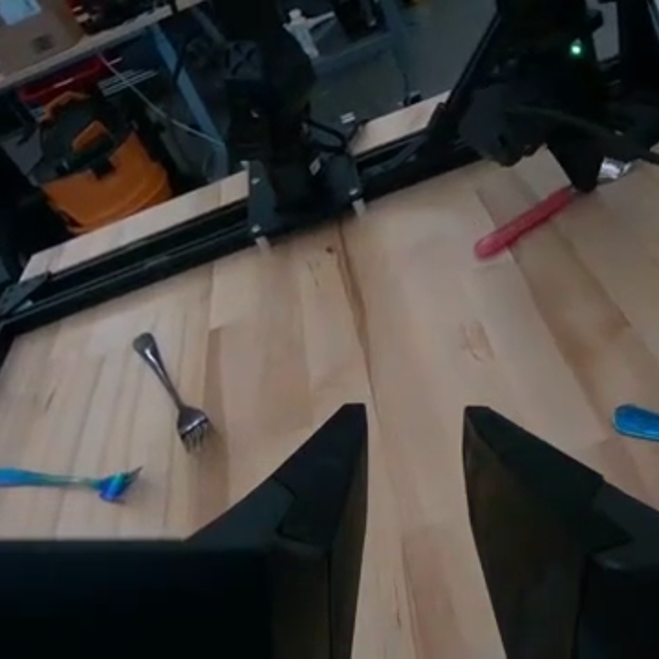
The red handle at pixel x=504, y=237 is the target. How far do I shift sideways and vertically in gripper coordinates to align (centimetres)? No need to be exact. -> 10 right and 4 down
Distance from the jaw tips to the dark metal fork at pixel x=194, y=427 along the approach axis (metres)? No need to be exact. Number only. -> 0.31
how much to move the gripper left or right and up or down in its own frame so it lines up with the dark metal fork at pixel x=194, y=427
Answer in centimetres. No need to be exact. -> 15 left and 17 down
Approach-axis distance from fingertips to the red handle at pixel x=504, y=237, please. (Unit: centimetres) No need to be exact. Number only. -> 41
